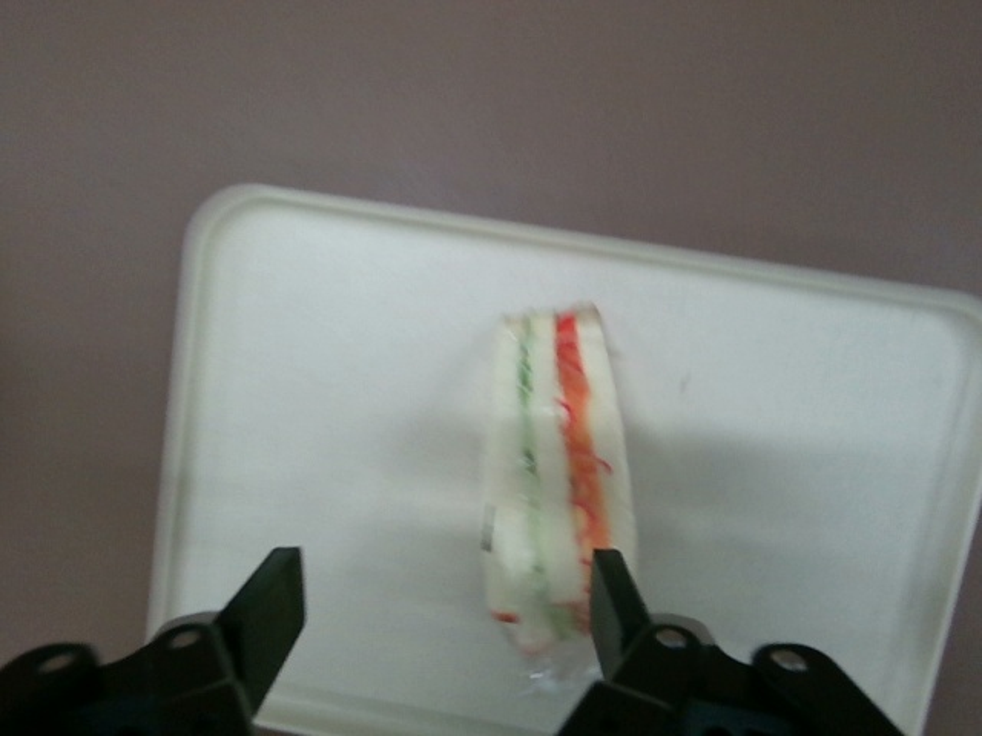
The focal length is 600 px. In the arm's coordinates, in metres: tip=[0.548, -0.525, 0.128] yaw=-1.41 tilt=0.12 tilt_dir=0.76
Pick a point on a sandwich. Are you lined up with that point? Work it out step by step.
Sandwich: at (556, 462)
Spot straight below the gripper: (478, 485)
Error right in the picture ≈ 0.032 m
Error up in the picture ≈ 0.011 m
Picture right, in the arm's axes = (cos(yaw), sin(yaw)) = (cos(-1.41), sin(-1.41)) = (0.160, -0.987)
Picture up, in the arm's axes = (-sin(yaw), cos(yaw)) = (0.987, 0.160)
Move = error right × picture right + error up × picture up = 0.032 × (0.160, -0.987) + 0.011 × (0.987, 0.160) = (0.016, -0.030) m
Goal = tip + move = (0.548, -0.525) + (0.016, -0.030) = (0.564, -0.555) m
Length of the move = √(0.016² + (-0.030)²) = 0.034 m
Lined up (within 0.02 m)? 0.034 ≥ 0.02, so no
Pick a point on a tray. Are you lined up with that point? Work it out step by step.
Tray: at (338, 384)
Spot straight below the gripper: (478, 485)
Error right in the picture ≈ -0.071 m
Error up in the picture ≈ 0.040 m
Picture right, in the arm's axes = (cos(yaw), sin(yaw)) = (cos(-1.41), sin(-1.41)) = (0.160, -0.987)
Picture up, in the arm's axes = (-sin(yaw), cos(yaw)) = (0.987, 0.160)
Move = error right × picture right + error up × picture up = -0.071 × (0.160, -0.987) + 0.040 × (0.987, 0.160) = (0.028, 0.076) m
Goal = tip + move = (0.548, -0.525) + (0.028, 0.076) = (0.576, -0.449) m
Length of the move = √(0.028² + 0.076²) = 0.081 m
Lined up (within 0.02 m)? 0.081 ≥ 0.02, so no
